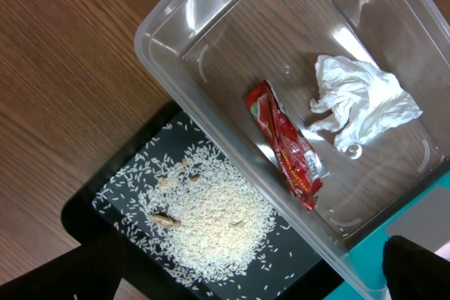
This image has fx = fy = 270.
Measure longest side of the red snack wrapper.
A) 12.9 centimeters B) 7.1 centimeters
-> A
